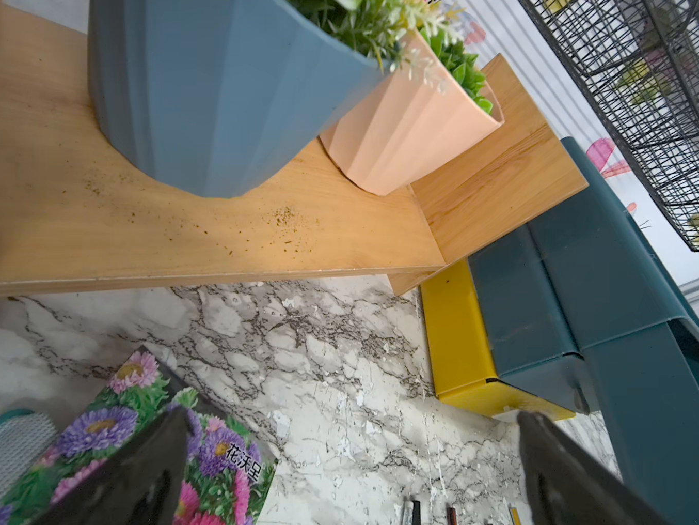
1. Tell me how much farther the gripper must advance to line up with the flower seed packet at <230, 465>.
6.1 cm.
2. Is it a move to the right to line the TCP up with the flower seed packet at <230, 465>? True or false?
False.
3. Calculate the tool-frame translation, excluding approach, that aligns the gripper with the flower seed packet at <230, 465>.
7.0 cm to the left / 11.6 cm down.
